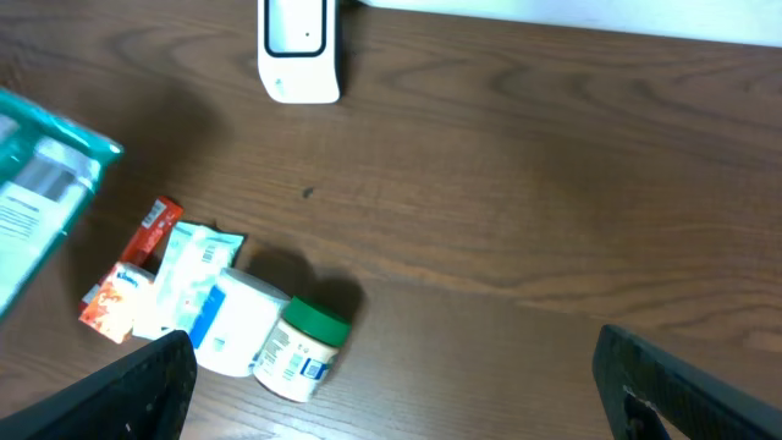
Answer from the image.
Query: Moving the green cap at pixel (313, 319) toward the green packet: is that a move to the left or to the right in this view?
Result: left
Query: Moving the green cap at pixel (313, 319) horizontally to reach the barcode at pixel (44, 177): right or left?
Result: left
Query: I'm curious, is the barcode wider than 10 cm? Return a boolean.
Result: false
Query: Compared to the barcode, which way vertically is the green cap at pixel (313, 319) in the image, down or up?
Result: down
Query: Picture-wise, does getting the green packet to the green cap at pixel (313, 319) require moving it down or up?
Result: down
